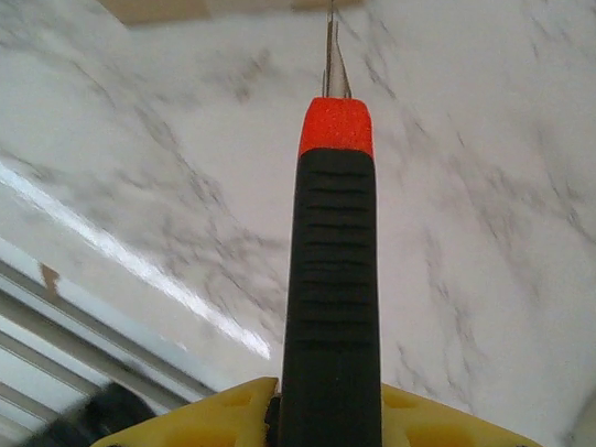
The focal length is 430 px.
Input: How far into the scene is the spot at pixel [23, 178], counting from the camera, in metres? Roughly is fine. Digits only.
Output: 0.25
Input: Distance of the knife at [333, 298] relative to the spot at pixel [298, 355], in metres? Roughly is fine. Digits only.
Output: 0.01
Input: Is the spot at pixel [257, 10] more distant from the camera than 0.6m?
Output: No.
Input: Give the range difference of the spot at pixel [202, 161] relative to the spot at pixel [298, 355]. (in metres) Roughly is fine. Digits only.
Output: 0.20
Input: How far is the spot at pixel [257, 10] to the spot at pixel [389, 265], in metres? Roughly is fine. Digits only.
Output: 0.17
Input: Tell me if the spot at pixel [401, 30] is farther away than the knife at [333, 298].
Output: Yes.
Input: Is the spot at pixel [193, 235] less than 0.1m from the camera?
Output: No.
